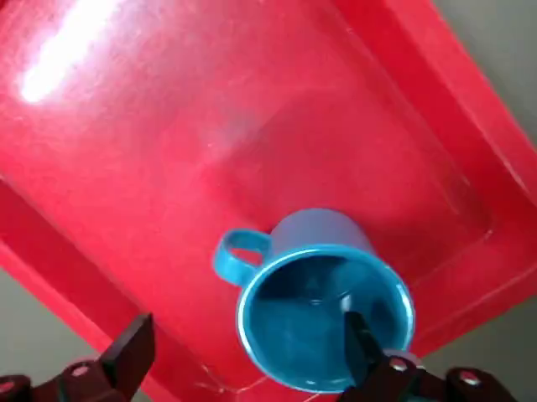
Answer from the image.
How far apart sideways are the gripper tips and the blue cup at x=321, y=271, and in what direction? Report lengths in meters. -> 0.041 meters to the right.
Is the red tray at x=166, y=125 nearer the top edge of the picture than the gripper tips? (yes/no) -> Yes.
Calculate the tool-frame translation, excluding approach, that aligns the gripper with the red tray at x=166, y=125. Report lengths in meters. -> 0.052 meters to the left, 0.095 meters up.
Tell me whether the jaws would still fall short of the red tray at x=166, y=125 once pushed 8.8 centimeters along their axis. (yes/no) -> No.
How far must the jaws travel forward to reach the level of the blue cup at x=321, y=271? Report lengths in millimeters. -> 49 millimeters.
